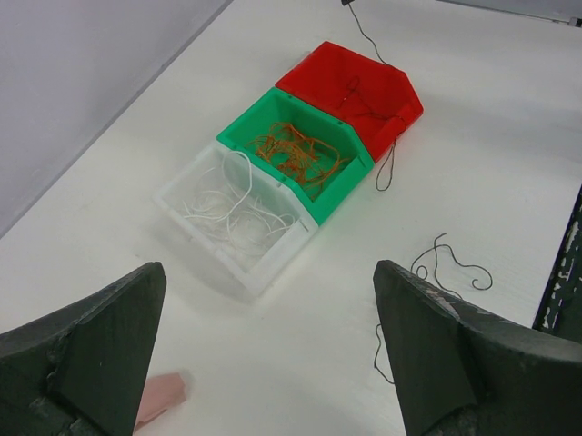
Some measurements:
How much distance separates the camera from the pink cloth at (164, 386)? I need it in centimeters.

The pink cloth at (164, 386) sits about 42.5 centimeters away.

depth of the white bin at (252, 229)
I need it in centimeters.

Around 54.1 centimeters.

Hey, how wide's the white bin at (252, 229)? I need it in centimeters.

Maybe 12.0 centimeters.

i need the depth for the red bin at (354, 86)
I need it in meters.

It's 0.610 meters away.

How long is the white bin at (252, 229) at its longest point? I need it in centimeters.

Somewhere around 18.4 centimeters.

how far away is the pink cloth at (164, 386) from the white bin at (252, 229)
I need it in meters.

Just about 0.223 meters.

